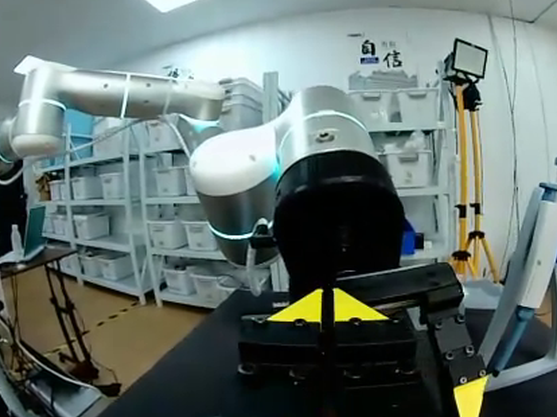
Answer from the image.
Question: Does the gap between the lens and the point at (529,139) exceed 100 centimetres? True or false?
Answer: True

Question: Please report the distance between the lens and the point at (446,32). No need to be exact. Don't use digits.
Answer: One hundred eighty-six centimetres

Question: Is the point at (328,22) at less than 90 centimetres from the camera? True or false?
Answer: False

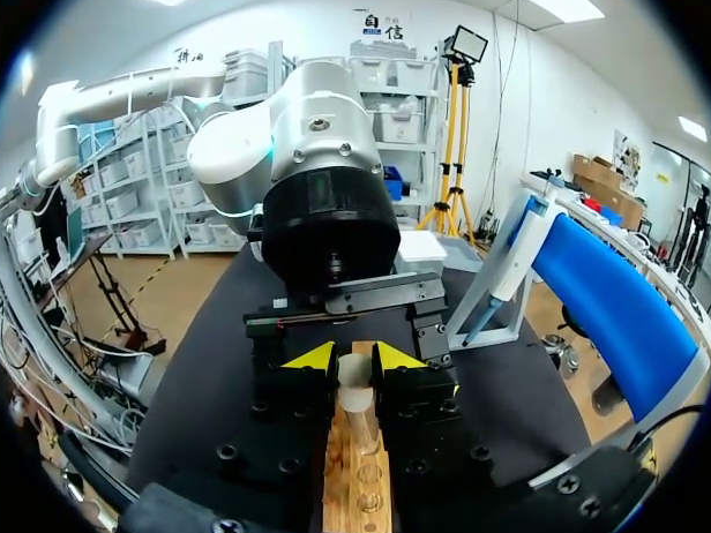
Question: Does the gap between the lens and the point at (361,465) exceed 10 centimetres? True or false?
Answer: True

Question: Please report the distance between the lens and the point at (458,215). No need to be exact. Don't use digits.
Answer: Two hundred thirty-two centimetres

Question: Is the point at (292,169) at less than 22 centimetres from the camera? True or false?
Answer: True

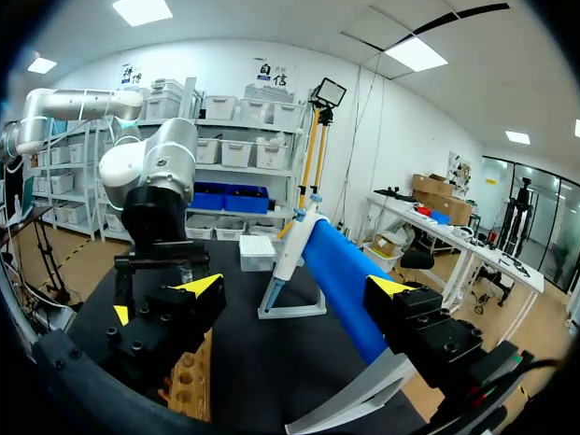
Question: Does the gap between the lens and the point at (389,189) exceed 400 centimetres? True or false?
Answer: False

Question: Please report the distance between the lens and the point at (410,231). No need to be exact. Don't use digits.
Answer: Two hundred sixty-three centimetres

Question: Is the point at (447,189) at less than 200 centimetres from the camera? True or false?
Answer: False

